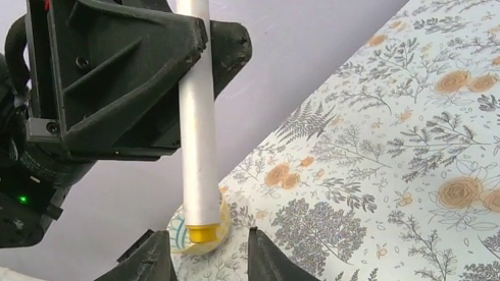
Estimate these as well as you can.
* **the yellow cap seen at (x=202, y=234) left/right from fingers:** left 0.2 centimetres
* **the yellow cap seen at (x=202, y=234) camera distance:** 14.2 centimetres
